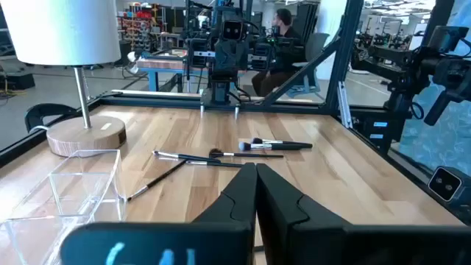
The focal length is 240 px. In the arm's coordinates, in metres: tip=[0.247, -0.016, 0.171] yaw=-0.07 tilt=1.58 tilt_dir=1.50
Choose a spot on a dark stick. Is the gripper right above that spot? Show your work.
Dark stick: pixel (180, 164)
Where the gripper would land: below the image
Offset right in the image ≈ -0.110 m
Offset up in the image ≈ 0.306 m
Image right, in the arm's axes = (cos(yaw), sin(yaw)) = (cos(-0.07), sin(-0.07)) = (0.998, -0.070)
Image up, in the arm's axes = (-sin(yaw), cos(yaw)) = (0.070, 0.998)
Move = offset right * image right + offset up * image up = -0.110 * (0.998, -0.070) + 0.306 * (0.070, 0.998) = (-0.088, 0.313) m
Target = tip + move = (0.247, -0.016) + (-0.088, 0.313) = (0.159, 0.297) m
Length of the move = sqrt((-0.088)^2 + 0.313^2) = 0.325 m
Lined up (within 0.02 m)? 0.325 >= 0.02, so no
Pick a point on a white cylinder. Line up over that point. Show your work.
White cylinder: pixel (62, 29)
Where the gripper would land: below the image
Offset right in the image ≈ -0.284 m
Offset up in the image ≈ 0.297 m
Image right, in the arm's axes = (cos(yaw), sin(yaw)) = (cos(-0.07), sin(-0.07)) = (0.998, -0.070)
Image up, in the arm's axes = (-sin(yaw), cos(yaw)) = (0.070, 0.998)
Move = offset right * image right + offset up * image up = -0.284 * (0.998, -0.070) + 0.297 * (0.070, 0.998) = (-0.263, 0.316) m
Target = tip + move = (0.247, -0.016) + (-0.263, 0.316) = (-0.016, 0.300) m
Length of the move = sqrt((-0.263)^2 + 0.316^2) = 0.411 m
Already lined up (within 0.02 m)? 0.411 >= 0.02, so no
